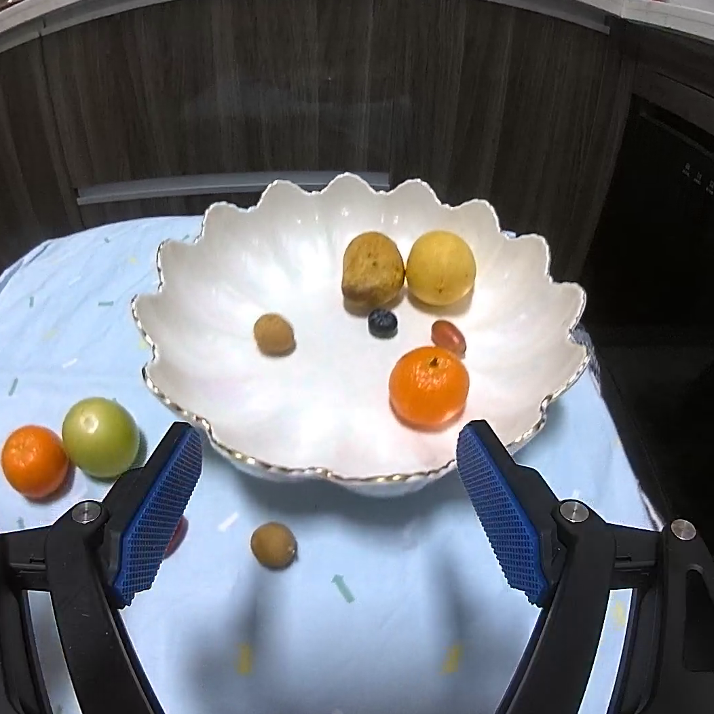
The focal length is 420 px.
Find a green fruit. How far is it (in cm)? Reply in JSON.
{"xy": [100, 436], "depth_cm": 19.8}
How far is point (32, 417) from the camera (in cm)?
23.8
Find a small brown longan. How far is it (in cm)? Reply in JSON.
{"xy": [273, 334], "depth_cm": 27.3}
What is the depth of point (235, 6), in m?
0.473
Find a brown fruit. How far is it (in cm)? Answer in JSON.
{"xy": [372, 268], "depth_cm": 30.4}
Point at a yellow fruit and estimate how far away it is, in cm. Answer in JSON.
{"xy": [440, 266], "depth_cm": 28.7}
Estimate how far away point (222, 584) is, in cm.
17.3
